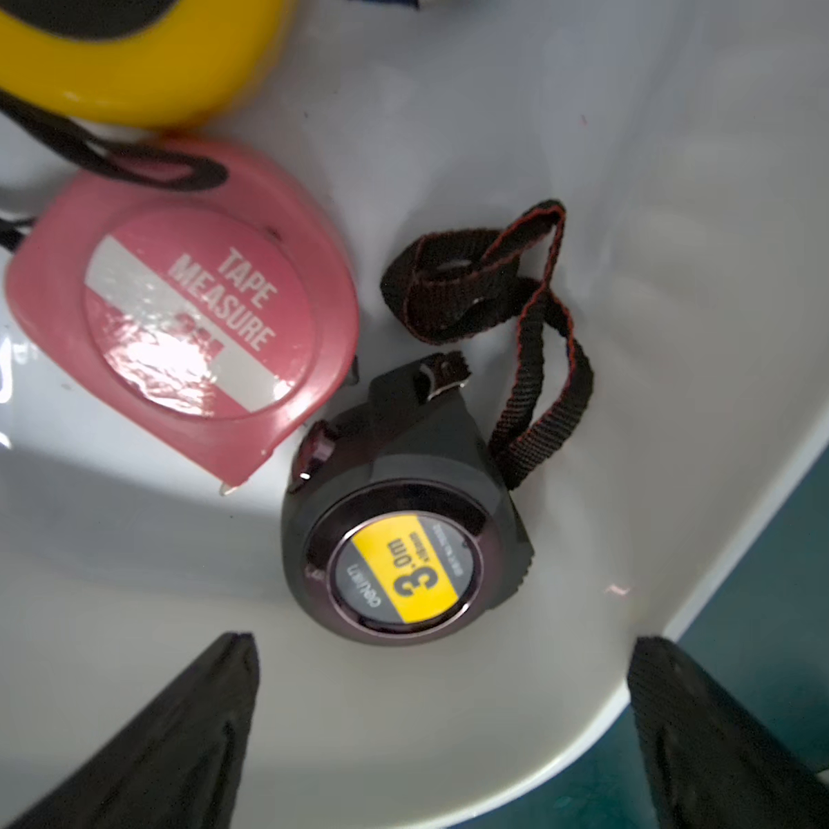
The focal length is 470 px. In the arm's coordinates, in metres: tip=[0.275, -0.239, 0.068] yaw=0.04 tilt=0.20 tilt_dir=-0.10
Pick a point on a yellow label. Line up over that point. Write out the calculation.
Yellow label: pixel (394, 545)
Going straight down, the gripper lands at: (430, 587)
Error right in the picture ~ -0.008 m
Error up in the picture ~ 0.013 m
Picture right, in the arm's axes = (cos(yaw), sin(yaw)) = (cos(0.04), sin(0.04)) = (0.999, 0.040)
Picture up, in the arm's axes = (-sin(yaw), cos(yaw)) = (-0.040, 0.999)
Move = error right * picture right + error up * picture up = -0.008 * (0.999, 0.040) + 0.013 * (-0.040, 0.999) = (-0.009, 0.013) m
Target = tip + move = (0.275, -0.239) + (-0.009, 0.013) = (0.266, -0.226) m
Length of the move = sqrt((-0.009)**2 + 0.013**2) = 0.016 m
Lined up before the move (within 0.02 m)? 0.016 < 0.02, so yes
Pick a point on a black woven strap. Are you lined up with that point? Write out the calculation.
Black woven strap: pixel (454, 283)
Going straight down, the gripper lands at: (430, 587)
Error right in the picture ~ 0.010 m
Error up in the picture ~ 0.062 m
Picture right, in the arm's axes = (cos(yaw), sin(yaw)) = (cos(0.04), sin(0.04)) = (0.999, 0.040)
Picture up, in the arm's axes = (-sin(yaw), cos(yaw)) = (-0.040, 0.999)
Move = error right * picture right + error up * picture up = 0.010 * (0.999, 0.040) + 0.062 * (-0.040, 0.999) = (0.008, 0.062) m
Target = tip + move = (0.275, -0.239) + (0.008, 0.062) = (0.283, -0.177) m
Length of the move = sqrt(0.008**2 + 0.062**2) = 0.063 m
Lined up (within 0.02 m)? 0.063 >= 0.02, so no
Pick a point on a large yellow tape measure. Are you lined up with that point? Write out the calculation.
Large yellow tape measure: pixel (150, 64)
Going straight down, the gripper lands at: (430, 587)
Error right in the picture ~ -0.038 m
Error up in the picture ~ 0.099 m
Picture right, in the arm's axes = (cos(yaw), sin(yaw)) = (cos(0.04), sin(0.04)) = (0.999, 0.040)
Picture up, in the arm's axes = (-sin(yaw), cos(yaw)) = (-0.040, 0.999)
Move = error right * picture right + error up * picture up = -0.038 * (0.999, 0.040) + 0.099 * (-0.040, 0.999) = (-0.042, 0.097) m
Target = tip + move = (0.275, -0.239) + (-0.042, 0.097) = (0.233, -0.142) m
Length of the move = sqrt((-0.042)**2 + 0.097**2) = 0.106 m
Lined up (within 0.02 m)? 0.106 >= 0.02, so no
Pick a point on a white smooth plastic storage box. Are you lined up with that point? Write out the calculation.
White smooth plastic storage box: pixel (785, 157)
Going straight down, the gripper lands at: (430, 587)
Error right in the picture ~ 0.068 m
Error up in the picture ~ 0.086 m
Picture right, in the arm's axes = (cos(yaw), sin(yaw)) = (cos(0.04), sin(0.04)) = (0.999, 0.040)
Picture up, in the arm's axes = (-sin(yaw), cos(yaw)) = (-0.040, 0.999)
Move = error right * picture right + error up * picture up = 0.068 * (0.999, 0.040) + 0.086 * (-0.040, 0.999) = (0.064, 0.089) m
Target = tip + move = (0.275, -0.239) + (0.064, 0.089) = (0.339, -0.150) m
Length of the move = sqrt(0.064**2 + 0.089**2) = 0.110 m
Lined up (within 0.02 m)? 0.110 >= 0.02, so no
